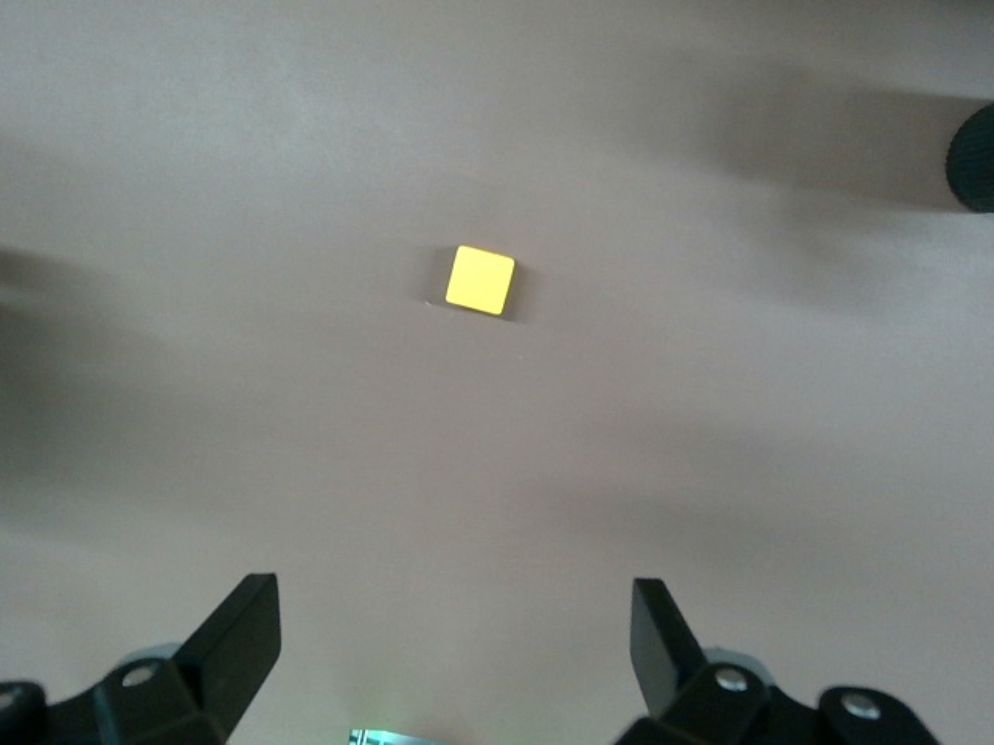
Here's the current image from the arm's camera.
fingertips → the yellow block at (482,272)	38.1cm.
